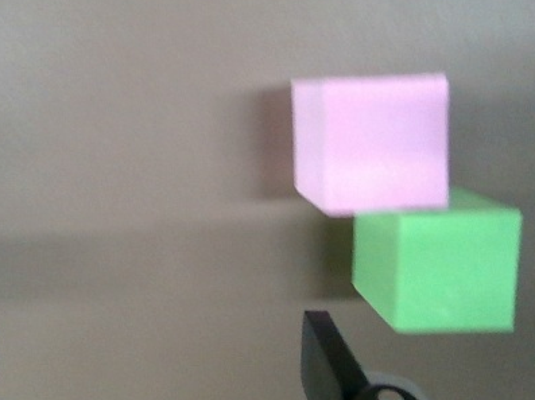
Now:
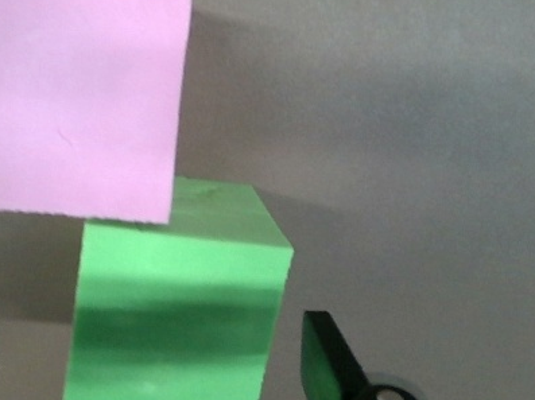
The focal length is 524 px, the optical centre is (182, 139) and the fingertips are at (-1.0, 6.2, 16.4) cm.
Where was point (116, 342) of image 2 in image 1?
[424, 285]
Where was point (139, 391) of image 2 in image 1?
[440, 315]
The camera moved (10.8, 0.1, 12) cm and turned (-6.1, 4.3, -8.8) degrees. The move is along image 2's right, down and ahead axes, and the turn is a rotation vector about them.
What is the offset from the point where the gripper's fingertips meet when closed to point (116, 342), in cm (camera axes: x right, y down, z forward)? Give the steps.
Match in image 1: (424, 285)
Lens distortion: small
With the camera's turn undone = (424, 285) rotated by (6.1, -4.3, 8.8) degrees = (353, 253)
Shift in x = 353 - 116 = 237 px
Pixels from centre = 353 - 182 = 171 px
Depth = (focal length * move right - pixels from centre * move ahead) / shift = (524 * 10.8 - 171 * 12) / 237 = (5659.2 - 2052) / 237 = 3607.2 / 237 = 15.2 cm
Right of the camera = (x - centre x) * depth / focal length = (116 - 182) * 15.2 / 524 = -1.9 cm
Down from the camera = (y - centre y) * depth / focal length = (342 - 139) * 15.2 / 524 = 5.9 cm
Offset = (right, down, depth) - fingertips = (-1.9, 5.9, 15.2) - (-1.0, 6.2, 16.4) = (-0.9, -0.3, -1.2) cm
Between the fingers? yes
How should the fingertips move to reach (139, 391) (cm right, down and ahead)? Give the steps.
Match in image 1: (440, 315)
Lens distortion: small
With the camera's turn undone = (440, 315) rotated by (6.1, -4.3, 8.8) degrees = (362, 282)
Shift in x = 362 - 139 = 223 px
Pixels from centre = 362 - 182 = 180 px
Depth = (focal length * move right - pixels from centre * move ahead) / shift = (524 * 10.8 - 180 * 12) / 223 = (5659.2 - 2160) / 223 = 3499.2 / 223 = 15.7 cm
Right of the camera = (x - centre x) * depth / focal length = (139 - 182) * 15.7 / 524 = -1.3 cm
Down from the camera = (y - centre y) * depth / focal length = (391 - 139) * 15.7 / 524 = 7.6 cm
Offset = (right, down, depth) - fingertips = (-1.3, 7.6, 15.7) - (-1.0, 6.2, 16.4) = (-0.3, 1.4, -0.7) cm
Between the fingers? maybe
